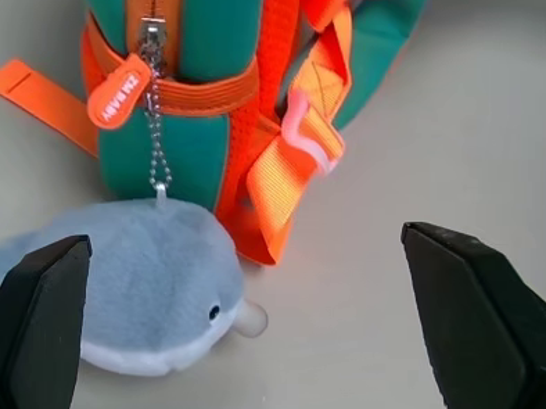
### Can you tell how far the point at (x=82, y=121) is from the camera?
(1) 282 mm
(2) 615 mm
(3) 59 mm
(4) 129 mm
(1)

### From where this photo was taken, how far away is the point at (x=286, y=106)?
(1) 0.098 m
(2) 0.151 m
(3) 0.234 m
(3)

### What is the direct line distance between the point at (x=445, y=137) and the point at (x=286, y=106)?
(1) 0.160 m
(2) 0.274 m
(1)

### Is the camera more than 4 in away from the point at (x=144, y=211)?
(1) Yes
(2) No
(1)

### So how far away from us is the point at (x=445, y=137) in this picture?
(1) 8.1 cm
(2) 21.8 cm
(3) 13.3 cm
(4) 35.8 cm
(4)

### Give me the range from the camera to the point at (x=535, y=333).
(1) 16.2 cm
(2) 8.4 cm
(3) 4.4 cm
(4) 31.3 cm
(2)

